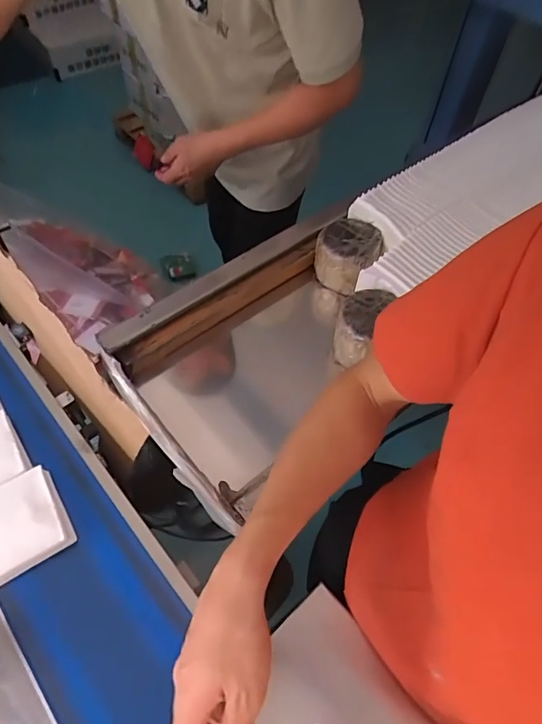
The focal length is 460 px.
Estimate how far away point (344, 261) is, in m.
0.644
